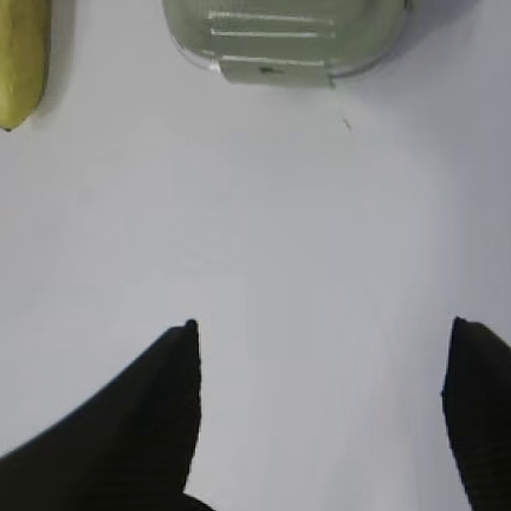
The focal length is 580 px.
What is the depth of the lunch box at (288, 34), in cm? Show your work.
Physical size ≈ 9.4 cm
Opposite edges: (170, 34), (402, 34)
Apparent size = 402 − 170 = 232 px
Depth = focal length × physical size ÷ apparent size = 580 × 9.4 ÷ 232 = 23.5 cm
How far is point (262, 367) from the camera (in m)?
0.28
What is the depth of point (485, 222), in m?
0.26
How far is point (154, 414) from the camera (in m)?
0.09
